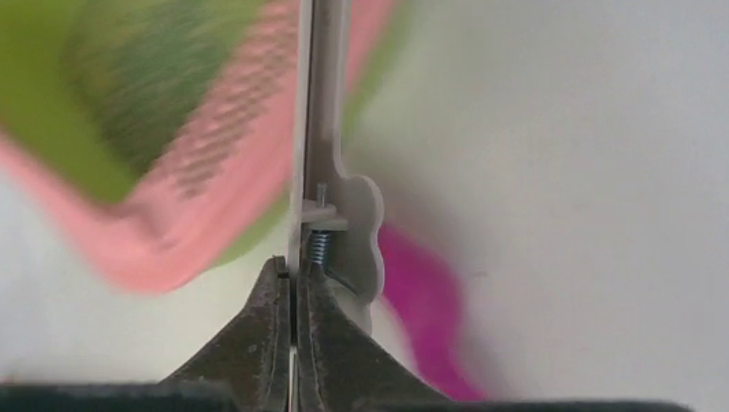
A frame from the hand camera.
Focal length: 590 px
Work out how far the point at (463,66) is from the camera's viewpoint.
Answer:
approx. 0.356 m
Which one's further back, the point at (72,100) or the point at (457,210)?
Answer:
the point at (72,100)
Quick one: the point at (592,149) nearer the lens than the point at (13,253)?
Answer:
yes
Please compute the straight-line distance between the point at (592,149) and the point at (13,253).
Answer:
approx. 0.485 m
depth of the point at (503,55)
Answer:
approx. 0.347 m
does the point at (209,140) exceed 0.13 m in distance from the camera
Answer:
yes
Next, the distance between the point at (503,55) and the point at (209,140).
Answer:
approx. 0.173 m
